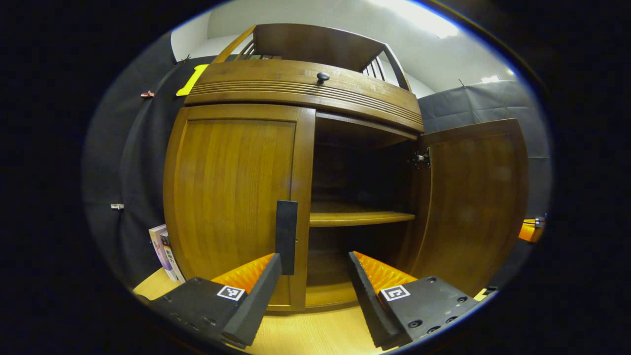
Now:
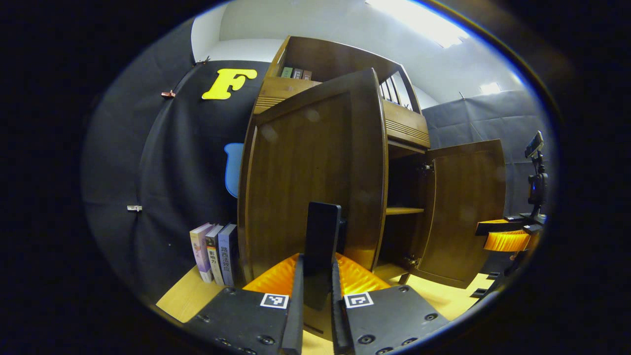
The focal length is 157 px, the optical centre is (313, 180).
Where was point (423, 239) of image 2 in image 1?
[412, 255]
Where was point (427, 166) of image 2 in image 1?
[420, 157]
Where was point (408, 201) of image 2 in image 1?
[395, 204]
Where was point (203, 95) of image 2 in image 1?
[177, 93]
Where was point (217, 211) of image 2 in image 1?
hidden
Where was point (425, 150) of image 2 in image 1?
[417, 135]
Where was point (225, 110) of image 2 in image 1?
hidden
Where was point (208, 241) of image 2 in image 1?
[163, 240]
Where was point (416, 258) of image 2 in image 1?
hidden
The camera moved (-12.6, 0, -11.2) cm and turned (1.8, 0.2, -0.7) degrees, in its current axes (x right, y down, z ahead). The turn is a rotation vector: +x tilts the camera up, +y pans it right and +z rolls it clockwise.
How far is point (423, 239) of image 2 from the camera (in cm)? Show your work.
Same point in image 1: (412, 255)
Lens distortion: too large to triangulate
Depth ≈ 40.3 cm
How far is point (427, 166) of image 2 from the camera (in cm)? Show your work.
Same point in image 1: (420, 157)
Lens distortion: too large to triangulate
Depth ≈ 42.8 cm
